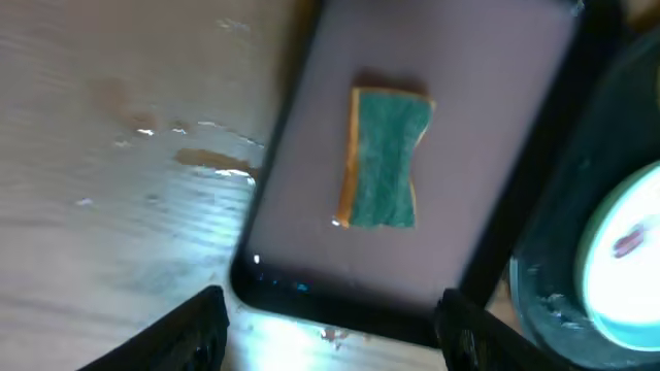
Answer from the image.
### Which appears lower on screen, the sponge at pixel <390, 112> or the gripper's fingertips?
In the image, the gripper's fingertips appear lower than the sponge at pixel <390, 112>.

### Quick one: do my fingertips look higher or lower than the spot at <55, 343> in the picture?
The fingertips are higher in the picture.

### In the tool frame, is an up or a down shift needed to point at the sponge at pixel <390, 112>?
The gripper should go up.

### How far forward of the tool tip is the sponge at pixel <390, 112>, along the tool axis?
Close to 138 mm.

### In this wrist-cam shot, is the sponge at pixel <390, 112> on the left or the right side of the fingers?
It's right for the sponge at pixel <390, 112>.

